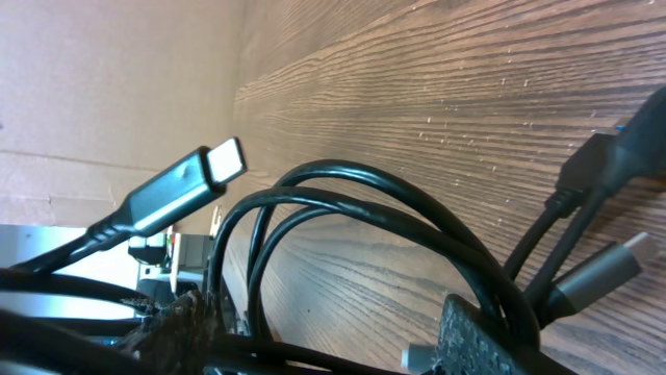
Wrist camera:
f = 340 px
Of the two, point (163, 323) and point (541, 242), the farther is point (541, 242).
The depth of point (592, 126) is 13.4 cm.
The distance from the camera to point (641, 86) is 12.2 cm.
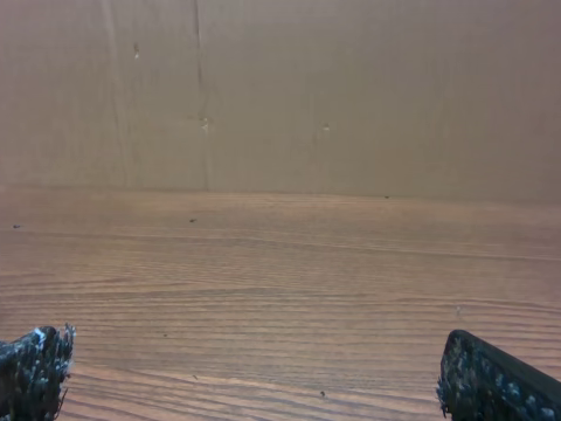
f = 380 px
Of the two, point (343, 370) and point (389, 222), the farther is point (389, 222).
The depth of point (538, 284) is 40.6 cm.
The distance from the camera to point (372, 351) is 32.8 cm.
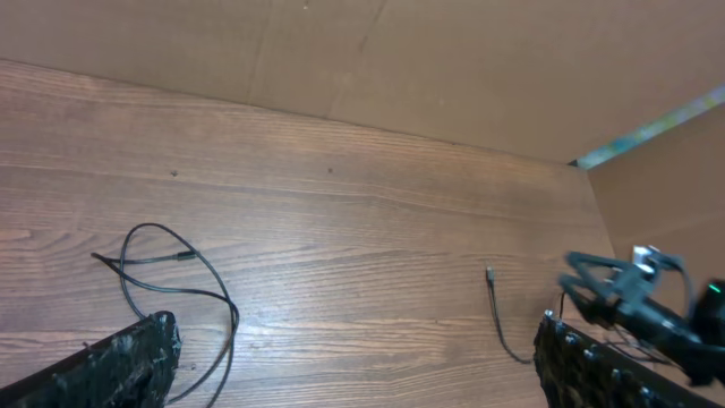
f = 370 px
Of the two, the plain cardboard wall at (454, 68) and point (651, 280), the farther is the plain cardboard wall at (454, 68).
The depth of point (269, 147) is 64.5 cm.
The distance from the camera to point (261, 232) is 58.1 cm.
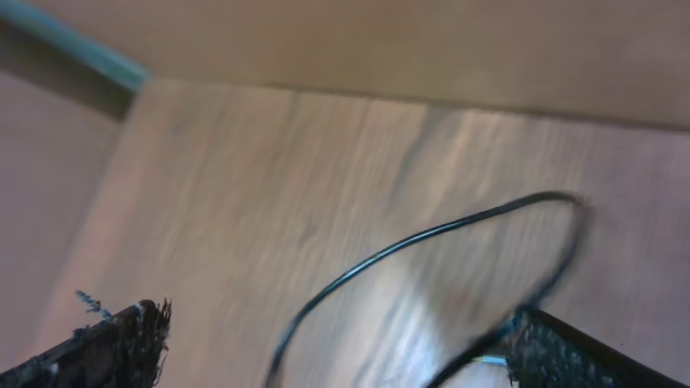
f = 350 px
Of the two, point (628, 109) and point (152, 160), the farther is point (152, 160).
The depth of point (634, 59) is 15.5 cm.
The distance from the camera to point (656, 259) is 17.8 cm.
